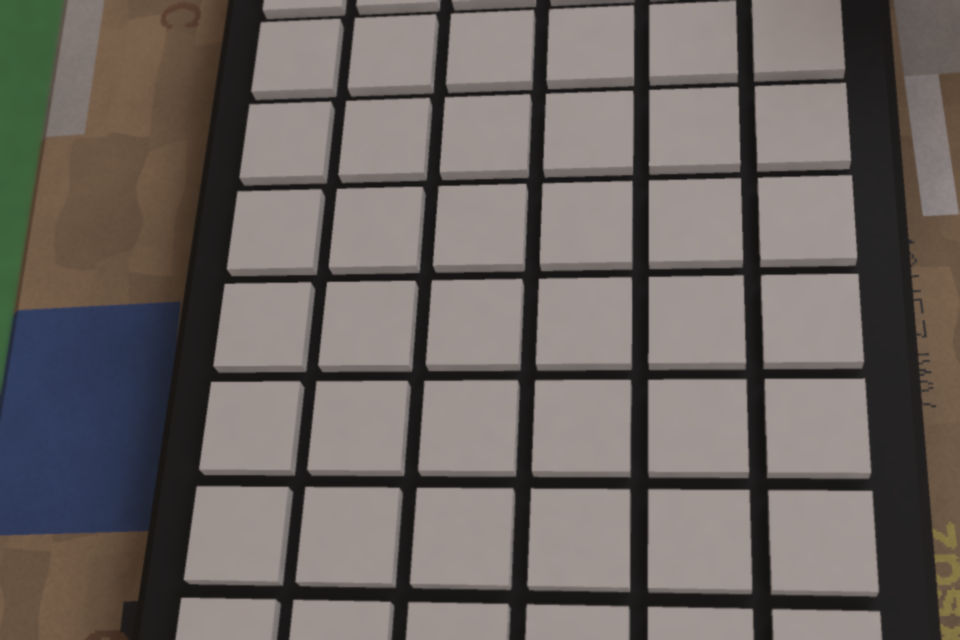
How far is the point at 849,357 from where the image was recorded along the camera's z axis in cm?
22.9

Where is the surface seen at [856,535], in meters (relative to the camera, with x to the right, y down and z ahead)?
(0.059, 0.034, 0.217)

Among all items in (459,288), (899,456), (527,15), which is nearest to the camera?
(899,456)

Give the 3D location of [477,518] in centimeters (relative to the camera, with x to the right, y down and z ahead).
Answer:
(0.0, 3.2, 22.7)

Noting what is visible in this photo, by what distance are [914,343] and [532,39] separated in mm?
90

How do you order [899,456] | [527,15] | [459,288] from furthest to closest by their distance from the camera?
[527,15]
[459,288]
[899,456]

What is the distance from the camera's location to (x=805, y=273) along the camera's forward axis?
24.0cm

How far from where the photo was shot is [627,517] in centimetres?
22.4

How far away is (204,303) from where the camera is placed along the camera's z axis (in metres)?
0.25

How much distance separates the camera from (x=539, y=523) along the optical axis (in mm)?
225

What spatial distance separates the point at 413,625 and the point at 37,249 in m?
0.12

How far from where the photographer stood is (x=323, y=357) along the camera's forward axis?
243mm

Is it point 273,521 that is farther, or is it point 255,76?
point 255,76

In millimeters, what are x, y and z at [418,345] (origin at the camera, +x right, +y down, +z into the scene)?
(-11, 4, 245)

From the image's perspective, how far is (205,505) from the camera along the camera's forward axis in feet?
0.77

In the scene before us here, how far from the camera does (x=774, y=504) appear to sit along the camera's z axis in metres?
0.22

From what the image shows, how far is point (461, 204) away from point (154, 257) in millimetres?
66

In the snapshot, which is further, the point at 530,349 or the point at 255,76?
the point at 255,76

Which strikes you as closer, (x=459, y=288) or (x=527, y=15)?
(x=459, y=288)

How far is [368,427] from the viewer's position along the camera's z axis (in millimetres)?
237

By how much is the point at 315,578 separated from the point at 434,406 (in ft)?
0.11

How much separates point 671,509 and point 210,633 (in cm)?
7.7

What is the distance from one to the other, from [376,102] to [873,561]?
0.400ft
